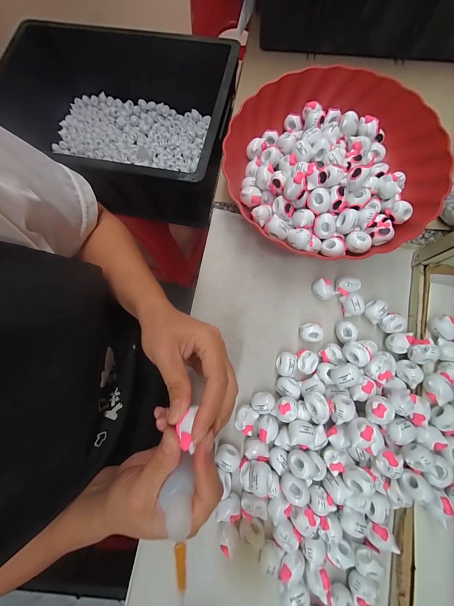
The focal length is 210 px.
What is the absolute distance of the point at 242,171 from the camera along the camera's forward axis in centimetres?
29.1

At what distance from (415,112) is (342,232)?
179mm

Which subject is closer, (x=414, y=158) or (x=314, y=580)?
(x=314, y=580)

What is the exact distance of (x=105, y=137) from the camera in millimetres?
617

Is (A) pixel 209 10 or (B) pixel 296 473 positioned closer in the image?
(B) pixel 296 473

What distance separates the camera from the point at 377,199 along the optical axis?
0.256 m

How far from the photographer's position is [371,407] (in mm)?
197

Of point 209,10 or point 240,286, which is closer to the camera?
point 240,286

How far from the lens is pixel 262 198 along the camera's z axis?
10.36 inches

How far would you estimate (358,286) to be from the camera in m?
0.244

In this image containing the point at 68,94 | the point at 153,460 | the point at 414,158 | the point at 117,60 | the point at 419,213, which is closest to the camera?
the point at 153,460

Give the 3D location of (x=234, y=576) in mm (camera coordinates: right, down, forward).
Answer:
(12, 362, 276)

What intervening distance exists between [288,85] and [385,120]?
5.26 inches

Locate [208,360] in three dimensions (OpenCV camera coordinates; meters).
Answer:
(-0.013, 0.042, 0.155)

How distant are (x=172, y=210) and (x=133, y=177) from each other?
11.9 cm

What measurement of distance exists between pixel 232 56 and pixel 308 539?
30.40 inches

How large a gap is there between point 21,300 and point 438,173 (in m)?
0.420

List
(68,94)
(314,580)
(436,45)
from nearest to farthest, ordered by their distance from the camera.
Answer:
(314,580), (436,45), (68,94)

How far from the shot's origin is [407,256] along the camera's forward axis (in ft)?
0.862

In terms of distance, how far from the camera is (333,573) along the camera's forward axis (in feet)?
0.672

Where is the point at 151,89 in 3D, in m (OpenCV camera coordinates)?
(-0.202, -0.576, 0.595)

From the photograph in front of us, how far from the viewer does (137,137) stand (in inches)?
24.10
